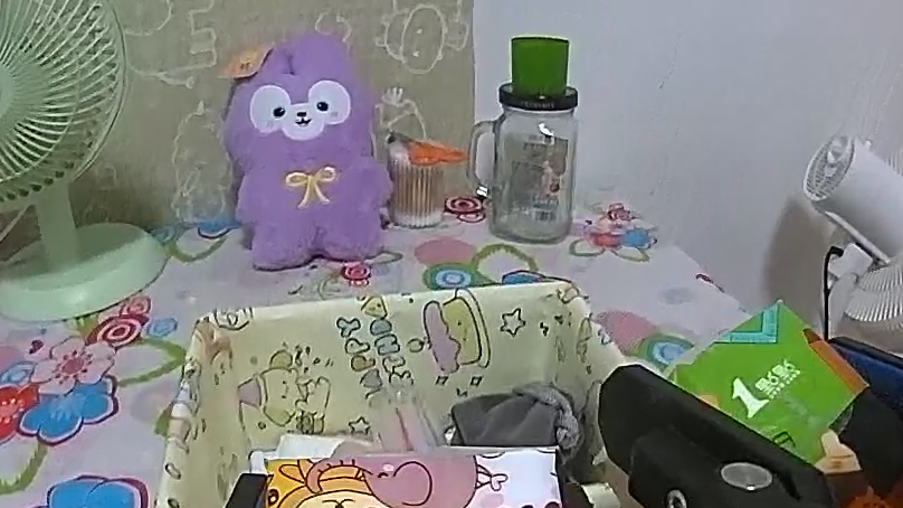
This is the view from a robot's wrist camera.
Tell me if the purple plush at pixel (300, 159) is up or down from the grey cloth at pixel (516, 420) in this photo. up
Is the purple plush at pixel (300, 159) slimmer than 2 inches? (Y/N) N
Measured from the camera's view, what's the offset of the pale yellow fabric storage box at pixel (288, 359) from the grey cloth at pixel (516, 420) in left/right, up/down and forward/back? left: 4 inches; up: 1 inch; forward: 2 inches
What camera-frame translation would place the purple plush at pixel (300, 159) exactly where the small cotton-swab pot at pixel (419, 191) is (left/right, up/down, forward/back)? right: 4 inches; down: 1 inch; forward: 3 inches
